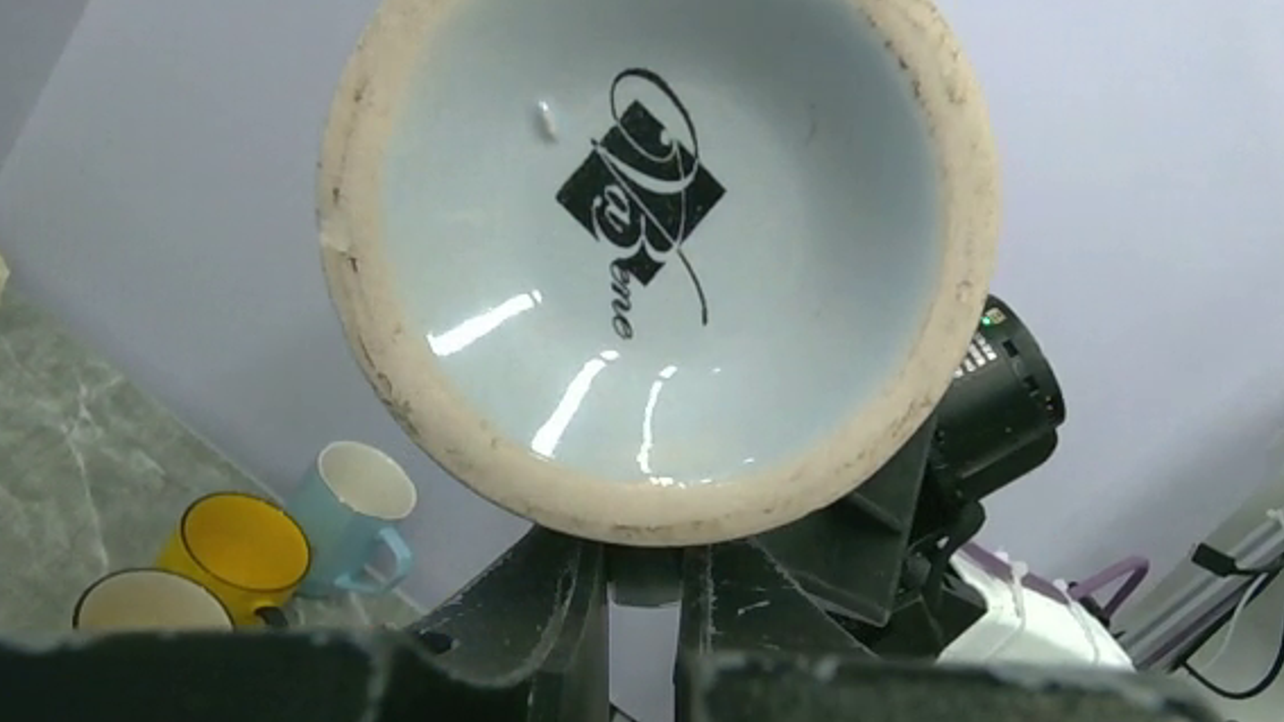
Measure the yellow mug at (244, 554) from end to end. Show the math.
Physical span ≈ 8.8 cm
Opposite edges: (185, 511), (293, 590)
Span in pixels = √((293 − 185)² + (590 − 511)²) = 134 px
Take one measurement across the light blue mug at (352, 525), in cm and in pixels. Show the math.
Physical span ≈ 11.9 cm
Opposite edges: (352, 442), (352, 589)
Span in pixels = 589 − 442 = 147 px
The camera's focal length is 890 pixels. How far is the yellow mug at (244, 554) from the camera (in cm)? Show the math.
Distance from the camera = focal length × physical span / span in pixels = 890 × 8.8 / 134 = 58.4 cm
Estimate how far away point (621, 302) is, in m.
0.10
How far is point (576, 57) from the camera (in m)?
0.09
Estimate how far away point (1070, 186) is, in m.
0.70
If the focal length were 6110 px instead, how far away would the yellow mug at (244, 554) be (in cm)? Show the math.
Distance from the camera = focal length × physical span / span in pixels = 6110 × 8.8 / 134 = 401.3 cm
